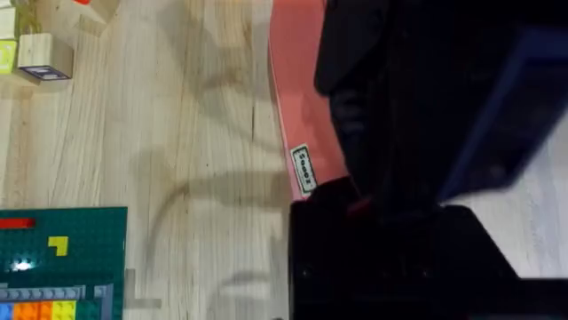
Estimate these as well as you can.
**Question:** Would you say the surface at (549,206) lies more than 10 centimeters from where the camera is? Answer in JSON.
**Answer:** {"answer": true}

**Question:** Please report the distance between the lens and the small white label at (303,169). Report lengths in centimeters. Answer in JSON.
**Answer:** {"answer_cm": 19.8}

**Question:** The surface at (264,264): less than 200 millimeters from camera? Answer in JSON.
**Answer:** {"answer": false}

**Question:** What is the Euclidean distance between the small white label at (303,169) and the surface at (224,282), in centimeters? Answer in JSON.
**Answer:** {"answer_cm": 13.4}

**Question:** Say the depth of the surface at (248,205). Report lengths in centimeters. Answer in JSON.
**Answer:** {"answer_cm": 27.9}

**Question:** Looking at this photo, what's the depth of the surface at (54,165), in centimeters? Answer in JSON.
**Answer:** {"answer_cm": 29.4}

